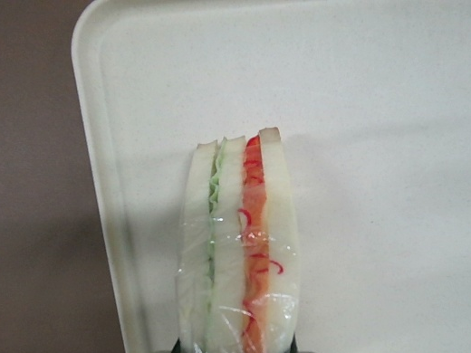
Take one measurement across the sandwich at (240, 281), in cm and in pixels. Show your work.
Physical size ≈ 4.8 cm
Opposite edges: (177, 281), (299, 281)
Size in the image = 299 − 177 = 122 px
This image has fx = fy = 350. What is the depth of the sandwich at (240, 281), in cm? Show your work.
Distance = focal length × physical size ÷ size in the image = 350 × 4.8 ÷ 122 = 13.8 cm
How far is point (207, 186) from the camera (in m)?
0.165
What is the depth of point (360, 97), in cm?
21.4
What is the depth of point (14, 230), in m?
0.212
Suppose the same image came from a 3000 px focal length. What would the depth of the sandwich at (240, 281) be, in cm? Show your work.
Distance = focal length × physical size ÷ size in the image = 3000 × 4.8 ÷ 122 = 118.0 cm
